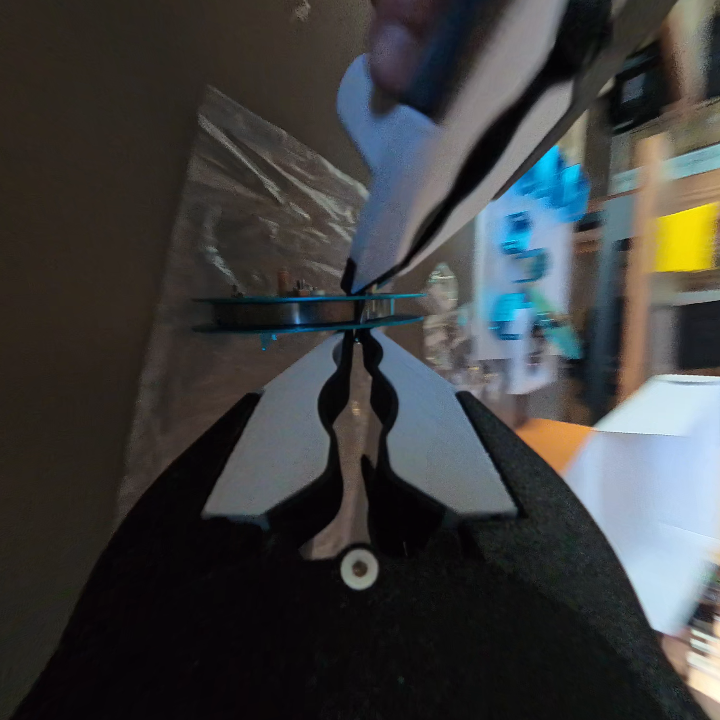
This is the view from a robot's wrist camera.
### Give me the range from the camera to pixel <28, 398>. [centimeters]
Around 15.4 centimeters.

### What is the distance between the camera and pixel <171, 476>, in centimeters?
Roughly 7.2 centimeters.

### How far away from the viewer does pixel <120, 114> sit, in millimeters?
It's roughly 167 millimeters from the lens.

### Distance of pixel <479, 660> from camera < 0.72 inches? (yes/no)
no

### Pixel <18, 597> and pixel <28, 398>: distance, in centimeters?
roughly 9.7 centimeters

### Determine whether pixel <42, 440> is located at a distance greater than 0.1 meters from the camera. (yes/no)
yes

